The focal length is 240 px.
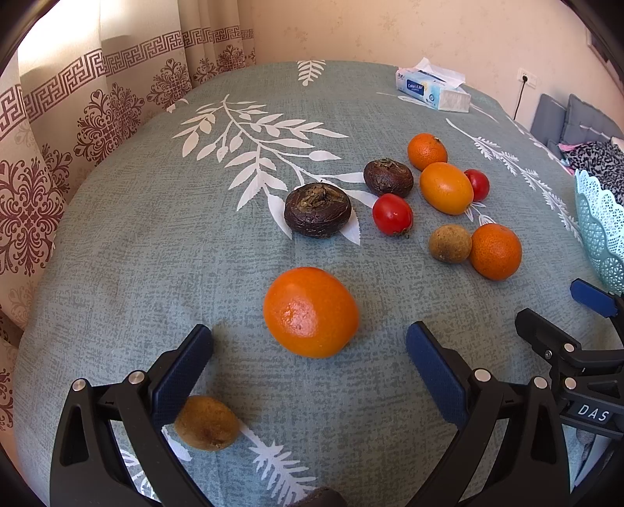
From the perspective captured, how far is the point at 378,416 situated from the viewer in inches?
3.47

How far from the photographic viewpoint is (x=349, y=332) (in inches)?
3.62

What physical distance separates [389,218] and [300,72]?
17.79 inches

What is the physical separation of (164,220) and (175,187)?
42mm

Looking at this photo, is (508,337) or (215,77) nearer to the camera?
(508,337)

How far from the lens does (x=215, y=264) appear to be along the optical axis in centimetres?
13.7

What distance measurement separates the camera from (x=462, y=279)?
0.127 metres

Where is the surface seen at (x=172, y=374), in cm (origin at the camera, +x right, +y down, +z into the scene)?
(-4.9, 4.2, 6.8)

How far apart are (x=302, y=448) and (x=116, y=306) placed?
135 millimetres

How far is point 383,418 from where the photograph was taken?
8.8cm

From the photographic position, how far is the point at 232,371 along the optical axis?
101 mm

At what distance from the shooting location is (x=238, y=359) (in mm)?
104

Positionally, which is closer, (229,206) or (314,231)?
(314,231)

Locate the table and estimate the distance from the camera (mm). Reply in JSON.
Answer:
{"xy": [155, 253], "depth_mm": 140}

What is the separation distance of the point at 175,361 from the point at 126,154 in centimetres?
28.6

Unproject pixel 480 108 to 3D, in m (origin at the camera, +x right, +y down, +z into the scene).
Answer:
(0.383, -0.333, 0.355)

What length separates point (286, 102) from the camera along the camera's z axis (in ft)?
0.963

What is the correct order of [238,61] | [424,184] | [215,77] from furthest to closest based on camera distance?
[238,61] → [215,77] → [424,184]
